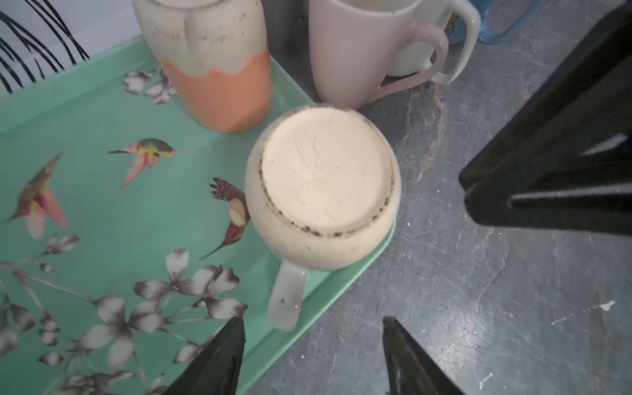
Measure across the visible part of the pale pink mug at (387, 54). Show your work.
Physical size ~ 10.6 cm
Edge pixels: (310, 54), (447, 54)
Apparent size = 447 - 310 = 137 px
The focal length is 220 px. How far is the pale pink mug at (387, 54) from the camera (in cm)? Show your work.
Depth = focal length * physical size / apparent size = 220 * 10.6 / 137 = 17.0 cm
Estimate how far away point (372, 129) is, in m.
0.117
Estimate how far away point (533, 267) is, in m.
0.201
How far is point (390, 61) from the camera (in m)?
0.178
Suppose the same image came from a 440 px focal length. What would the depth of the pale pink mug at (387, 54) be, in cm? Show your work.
Depth = focal length * physical size / apparent size = 440 * 10.6 / 137 = 34.0 cm
